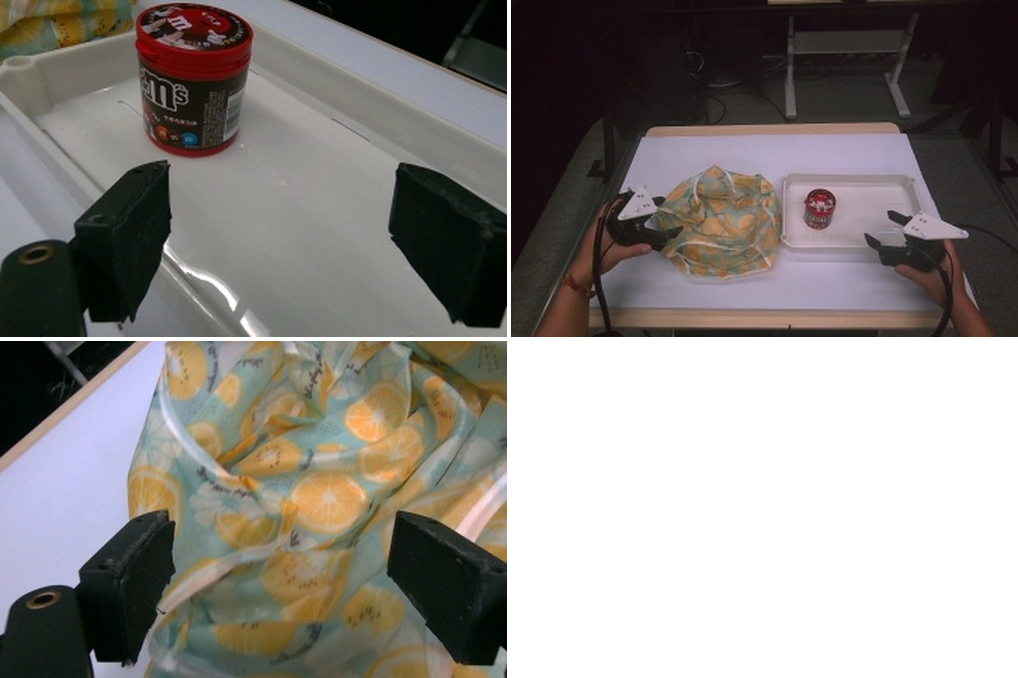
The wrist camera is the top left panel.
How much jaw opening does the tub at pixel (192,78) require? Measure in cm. ~5.9 cm
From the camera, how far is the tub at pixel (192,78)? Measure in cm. ~17.2 cm
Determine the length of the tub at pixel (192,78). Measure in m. ~0.092 m
